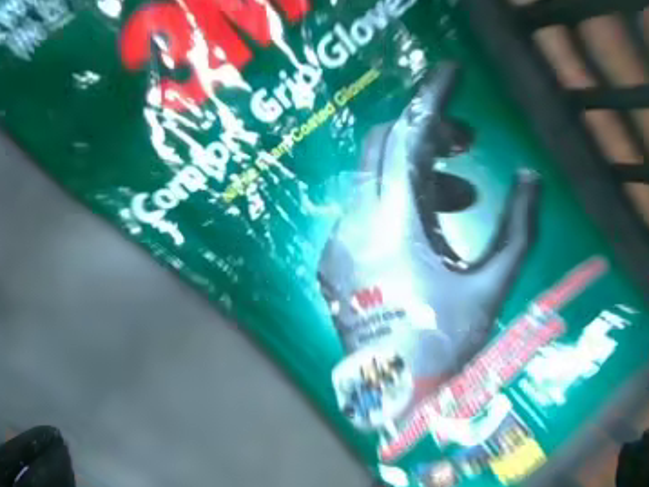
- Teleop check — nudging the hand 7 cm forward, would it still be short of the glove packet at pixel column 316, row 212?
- Yes
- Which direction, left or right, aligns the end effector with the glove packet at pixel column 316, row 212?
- Left, as far as I can tell.
